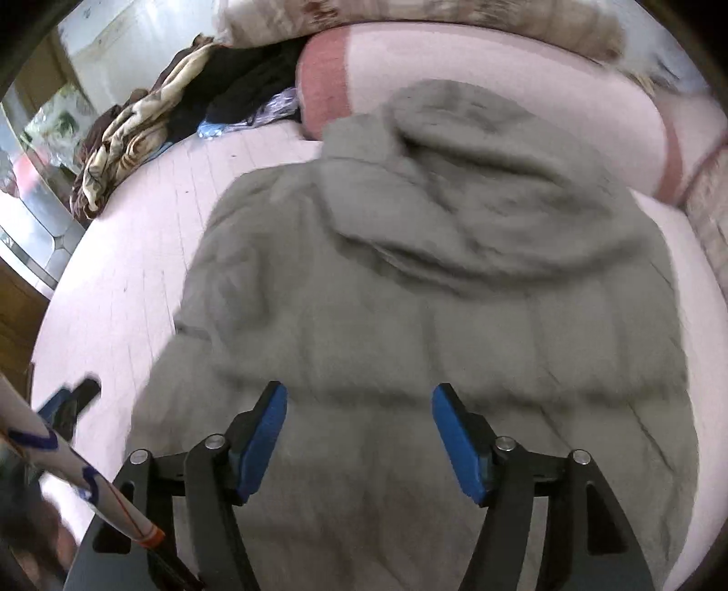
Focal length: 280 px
Of the point at (x=125, y=279) and the point at (x=518, y=282), the camera is farther from the point at (x=125, y=279).
Measured from the camera, the farther of the point at (x=413, y=372) and the point at (x=332, y=98) is the point at (x=332, y=98).
From the viewpoint of this photo, the point at (x=146, y=270) is 27.9 centimeters away.
The depth gap between the point at (x=423, y=483) and the farther point at (x=282, y=204) is 7.2 centimeters.
A straight line from the point at (x=332, y=98) to the point at (x=413, y=372) would be 44.2 centimeters long.
